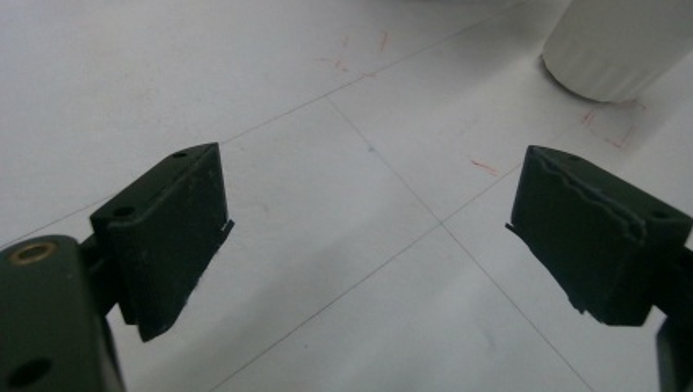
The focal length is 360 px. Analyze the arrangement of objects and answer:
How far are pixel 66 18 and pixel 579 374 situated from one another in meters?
0.315

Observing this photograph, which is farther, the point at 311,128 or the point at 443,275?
the point at 311,128

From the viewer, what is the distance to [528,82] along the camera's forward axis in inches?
8.48

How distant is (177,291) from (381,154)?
0.123m

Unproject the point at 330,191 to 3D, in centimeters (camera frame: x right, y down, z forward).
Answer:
(-0.7, -0.2, 16.6)

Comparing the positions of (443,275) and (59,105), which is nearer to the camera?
(443,275)

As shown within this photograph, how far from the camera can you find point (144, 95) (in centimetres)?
18.4

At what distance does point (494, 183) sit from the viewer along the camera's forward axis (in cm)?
17.6

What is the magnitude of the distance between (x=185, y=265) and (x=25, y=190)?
5.03 inches

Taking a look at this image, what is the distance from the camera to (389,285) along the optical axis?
0.146 m

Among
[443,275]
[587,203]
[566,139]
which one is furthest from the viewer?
[566,139]

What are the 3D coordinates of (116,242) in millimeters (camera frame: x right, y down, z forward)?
(-42, 8, 65)

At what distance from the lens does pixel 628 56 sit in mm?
179

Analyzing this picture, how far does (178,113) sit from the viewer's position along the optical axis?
180 millimetres

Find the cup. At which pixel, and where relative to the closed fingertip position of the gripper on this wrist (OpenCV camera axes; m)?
(610, 44), offset (0.130, -0.073, 0.072)

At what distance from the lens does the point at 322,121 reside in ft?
0.610

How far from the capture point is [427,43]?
0.736 ft
